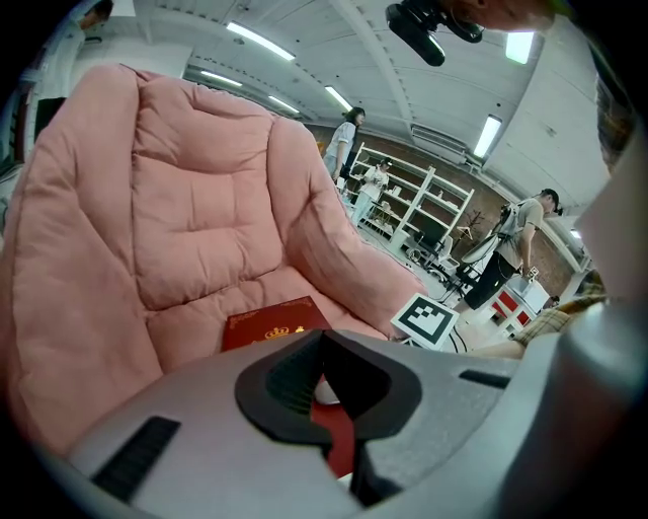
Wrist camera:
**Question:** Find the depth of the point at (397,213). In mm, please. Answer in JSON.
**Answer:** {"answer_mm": 3680}

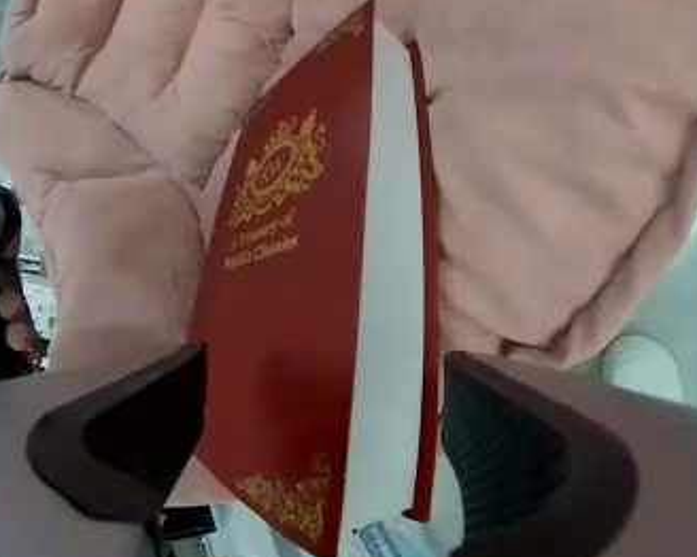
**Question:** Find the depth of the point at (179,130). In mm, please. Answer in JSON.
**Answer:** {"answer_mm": 368}

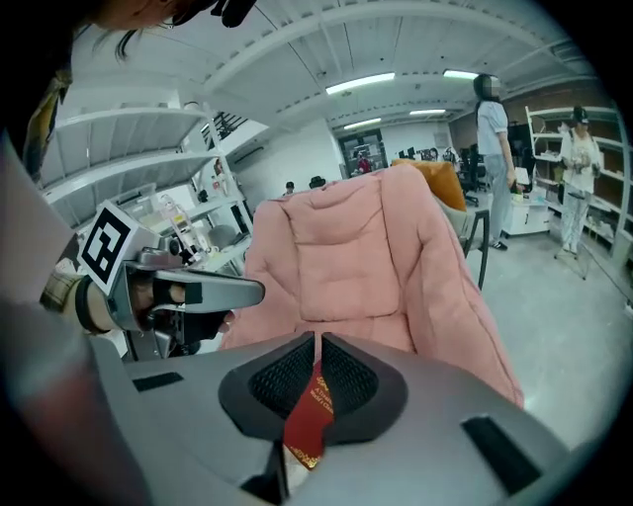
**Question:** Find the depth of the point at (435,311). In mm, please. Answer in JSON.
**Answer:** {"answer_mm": 243}

